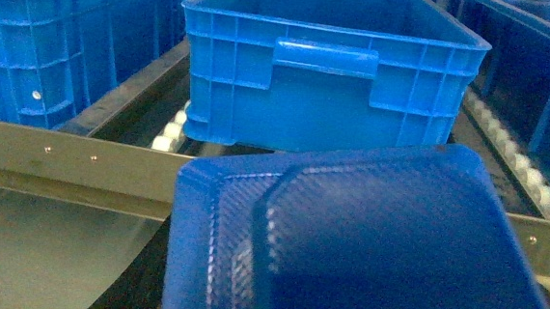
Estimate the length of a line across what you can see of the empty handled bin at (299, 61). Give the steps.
True size ≈ 29.4 cm
Endpoints: (191, 51), (472, 79)
Size in pixels = sqrt((472 - 191)^2 + (79 - 51)^2) = 282 px
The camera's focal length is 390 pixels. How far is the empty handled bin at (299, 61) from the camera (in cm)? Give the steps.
Depth = focal length * true size / size in pixels = 390 * 29.4 / 282 = 40.7 cm
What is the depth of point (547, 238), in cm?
39.3
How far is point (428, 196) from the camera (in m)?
0.077
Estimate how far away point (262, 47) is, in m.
0.410
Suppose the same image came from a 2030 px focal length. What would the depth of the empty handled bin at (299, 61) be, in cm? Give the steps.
Depth = focal length * true size / size in pixels = 2030 * 29.4 / 282 = 211.6 cm
